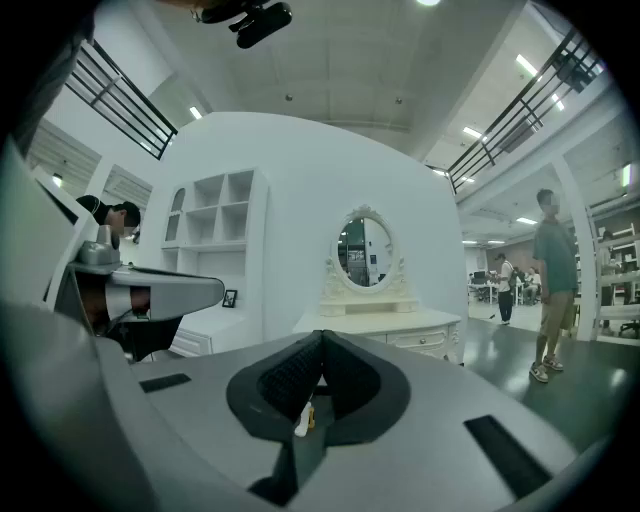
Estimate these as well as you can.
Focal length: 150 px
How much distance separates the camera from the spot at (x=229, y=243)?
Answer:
~1.02 metres
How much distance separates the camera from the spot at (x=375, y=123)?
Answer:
~3.54 metres
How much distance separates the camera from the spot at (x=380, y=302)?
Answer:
~1.03 metres
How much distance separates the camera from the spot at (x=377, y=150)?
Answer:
~1.40 metres
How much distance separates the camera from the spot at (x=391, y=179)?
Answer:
~1.34 metres
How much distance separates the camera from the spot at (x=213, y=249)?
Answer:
~1.12 metres
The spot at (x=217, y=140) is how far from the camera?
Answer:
~1.37 metres
